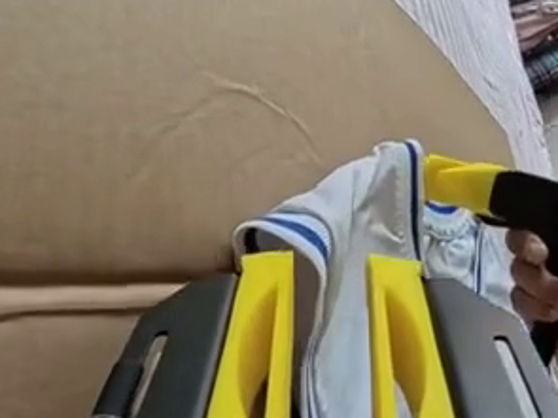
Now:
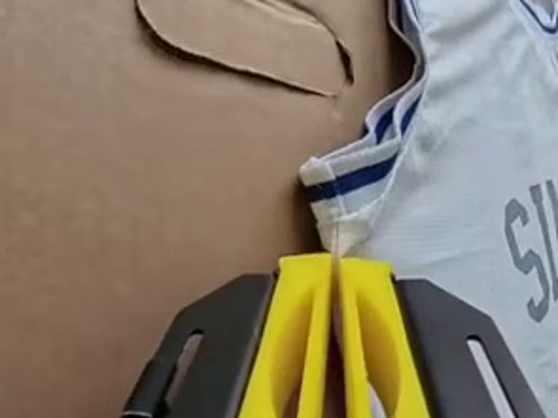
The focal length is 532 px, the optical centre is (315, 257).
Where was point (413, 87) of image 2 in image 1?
out of view
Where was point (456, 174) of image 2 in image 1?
out of view
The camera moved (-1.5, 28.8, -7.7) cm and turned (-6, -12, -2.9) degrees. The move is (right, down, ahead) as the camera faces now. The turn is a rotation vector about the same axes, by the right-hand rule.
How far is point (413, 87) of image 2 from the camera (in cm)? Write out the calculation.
In image 1: out of view, so can't triangulate
Depth by eye ≈ 28.9 cm
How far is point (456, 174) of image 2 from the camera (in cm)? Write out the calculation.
In image 1: out of view, so can't triangulate
Depth by eye ≈ 36.2 cm
